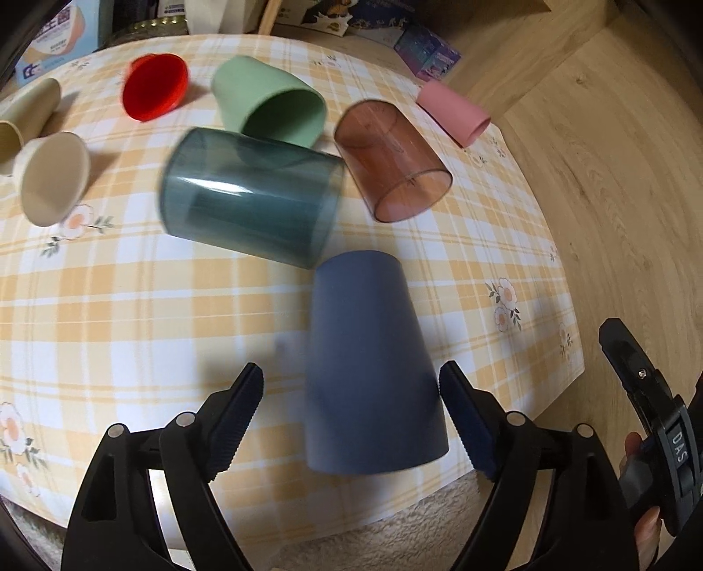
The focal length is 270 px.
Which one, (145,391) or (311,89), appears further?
(311,89)

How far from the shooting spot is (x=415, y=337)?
0.393 feet

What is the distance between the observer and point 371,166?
0.182 meters

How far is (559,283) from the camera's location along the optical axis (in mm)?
365

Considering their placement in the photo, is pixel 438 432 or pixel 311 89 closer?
pixel 438 432

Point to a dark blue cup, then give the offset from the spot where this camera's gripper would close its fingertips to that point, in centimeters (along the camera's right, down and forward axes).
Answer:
(369, 365), offset (0.8, -0.6, -2.7)

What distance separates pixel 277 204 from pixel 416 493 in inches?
8.41

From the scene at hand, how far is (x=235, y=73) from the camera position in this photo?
0.146 metres

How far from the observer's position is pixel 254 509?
0.114 meters

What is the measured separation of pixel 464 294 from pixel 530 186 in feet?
1.380

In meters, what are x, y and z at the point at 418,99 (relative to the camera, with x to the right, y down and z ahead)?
(0.106, -0.300, 0.335)

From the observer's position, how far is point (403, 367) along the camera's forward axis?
105 mm

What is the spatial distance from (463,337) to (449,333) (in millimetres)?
17

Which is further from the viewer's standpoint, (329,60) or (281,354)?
(329,60)

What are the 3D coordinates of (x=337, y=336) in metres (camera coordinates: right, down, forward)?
(-0.005, 0.019, 0.115)

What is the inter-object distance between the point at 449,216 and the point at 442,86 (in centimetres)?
23.7

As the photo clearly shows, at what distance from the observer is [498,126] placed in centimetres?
49.3

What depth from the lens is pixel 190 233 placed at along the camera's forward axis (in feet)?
0.411
